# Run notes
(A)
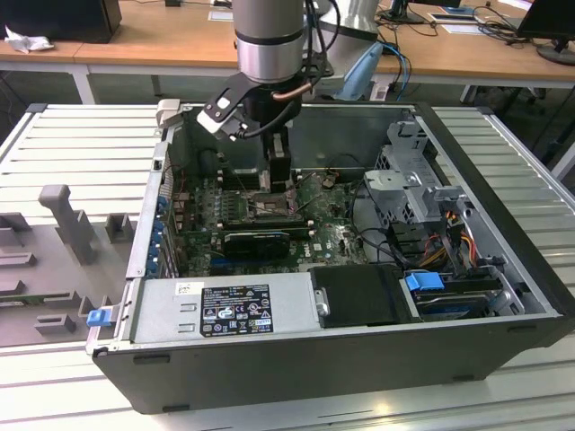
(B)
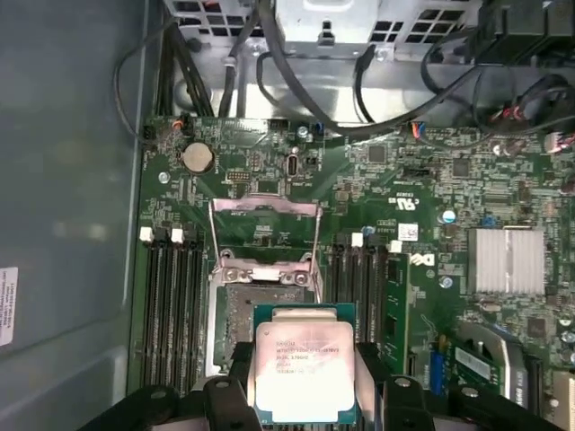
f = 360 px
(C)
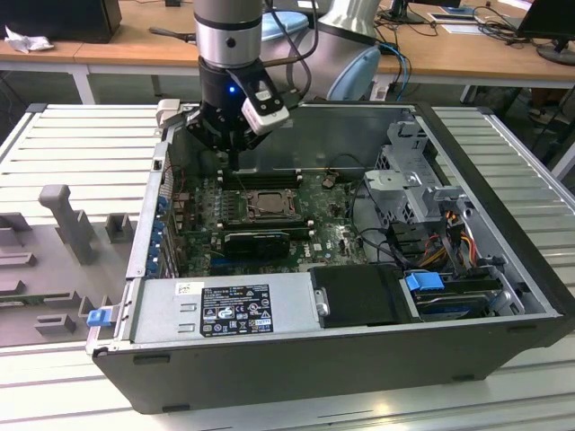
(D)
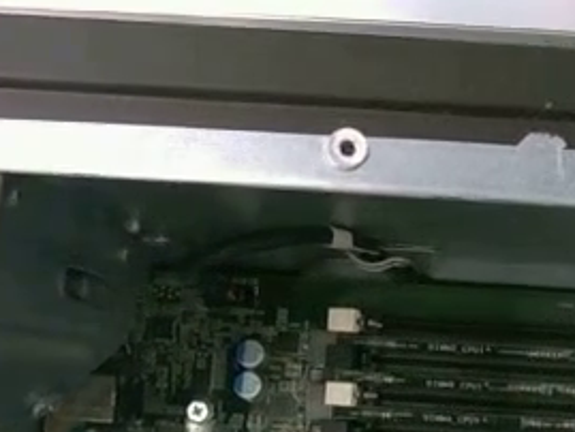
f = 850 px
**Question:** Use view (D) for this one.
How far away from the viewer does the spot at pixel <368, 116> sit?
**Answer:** 10.3 centimetres.

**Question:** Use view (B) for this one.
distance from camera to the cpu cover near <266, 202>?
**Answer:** 24.2 centimetres.

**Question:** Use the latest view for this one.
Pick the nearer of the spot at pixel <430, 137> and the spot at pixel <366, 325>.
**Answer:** The spot at pixel <430, 137>.

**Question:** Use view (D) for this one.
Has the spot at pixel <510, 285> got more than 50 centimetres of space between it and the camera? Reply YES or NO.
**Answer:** NO.

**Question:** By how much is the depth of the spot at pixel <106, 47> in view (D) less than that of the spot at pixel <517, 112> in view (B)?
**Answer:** 13.0 centimetres.

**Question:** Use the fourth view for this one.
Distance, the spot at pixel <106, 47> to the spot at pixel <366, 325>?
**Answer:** 14.7 centimetres.

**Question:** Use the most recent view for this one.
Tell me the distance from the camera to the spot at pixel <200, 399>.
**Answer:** 24.6 centimetres.

